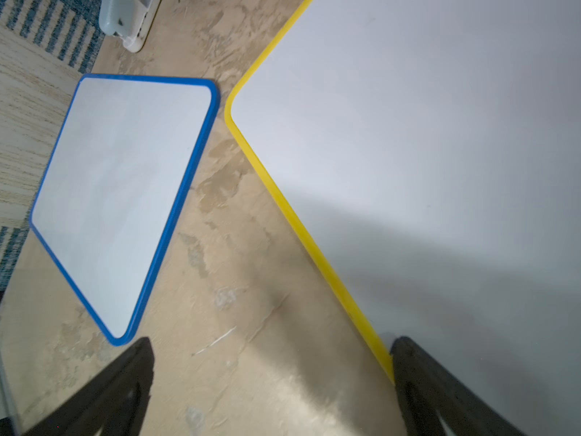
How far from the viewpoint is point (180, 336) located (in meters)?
0.163

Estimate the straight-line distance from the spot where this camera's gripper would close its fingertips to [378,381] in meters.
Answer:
0.048

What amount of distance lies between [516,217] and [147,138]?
0.867 feet

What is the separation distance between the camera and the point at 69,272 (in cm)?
24.3

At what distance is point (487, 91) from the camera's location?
0.111 m

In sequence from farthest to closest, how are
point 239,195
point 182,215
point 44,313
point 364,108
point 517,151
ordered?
1. point 44,313
2. point 182,215
3. point 239,195
4. point 364,108
5. point 517,151

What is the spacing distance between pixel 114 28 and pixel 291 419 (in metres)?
0.357

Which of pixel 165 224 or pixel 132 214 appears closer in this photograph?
pixel 165 224

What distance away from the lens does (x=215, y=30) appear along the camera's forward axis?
0.210 m

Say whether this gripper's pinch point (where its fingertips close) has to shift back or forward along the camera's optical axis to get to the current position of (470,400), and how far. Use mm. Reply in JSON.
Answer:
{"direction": "back", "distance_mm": 27}

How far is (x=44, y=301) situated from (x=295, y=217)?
0.328 meters

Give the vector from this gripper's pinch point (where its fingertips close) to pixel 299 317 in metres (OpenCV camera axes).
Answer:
(0.010, -0.001, 0.034)

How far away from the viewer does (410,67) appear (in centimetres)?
12.7

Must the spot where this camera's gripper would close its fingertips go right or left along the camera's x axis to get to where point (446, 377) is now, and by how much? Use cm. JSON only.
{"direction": "right", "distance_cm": 5.2}

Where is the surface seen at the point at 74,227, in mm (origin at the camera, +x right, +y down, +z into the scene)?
(-242, 10, 256)

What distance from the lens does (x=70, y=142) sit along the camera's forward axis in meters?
0.306

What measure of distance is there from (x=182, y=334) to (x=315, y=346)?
96 millimetres

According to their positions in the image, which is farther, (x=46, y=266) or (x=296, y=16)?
(x=46, y=266)

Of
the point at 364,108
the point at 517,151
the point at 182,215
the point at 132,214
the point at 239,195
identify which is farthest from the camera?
the point at 132,214

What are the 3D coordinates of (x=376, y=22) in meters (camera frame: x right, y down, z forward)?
(0.048, -0.102, 0.140)

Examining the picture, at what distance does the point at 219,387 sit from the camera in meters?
0.143

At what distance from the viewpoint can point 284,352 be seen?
13.0 cm

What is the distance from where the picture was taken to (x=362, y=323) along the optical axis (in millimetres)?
114

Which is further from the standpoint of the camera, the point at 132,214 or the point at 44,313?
the point at 44,313

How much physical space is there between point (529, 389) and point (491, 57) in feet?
0.400

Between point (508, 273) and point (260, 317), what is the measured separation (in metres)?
0.112

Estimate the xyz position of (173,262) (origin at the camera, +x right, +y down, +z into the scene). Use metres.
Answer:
(-0.089, 0.031, 0.180)
